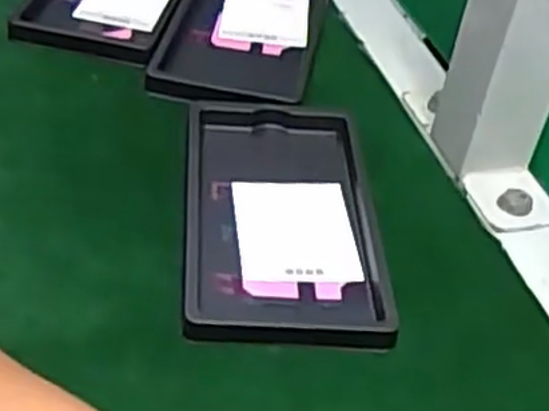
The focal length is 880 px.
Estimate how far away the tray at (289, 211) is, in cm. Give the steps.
Edges: (289, 107), (289, 342)
True span ≈ 11.4 cm
Span in the image = 342 - 107 = 235 px
Depth = focal length * true span / span in the image = 880 * 11.4 / 235 = 42.7 cm
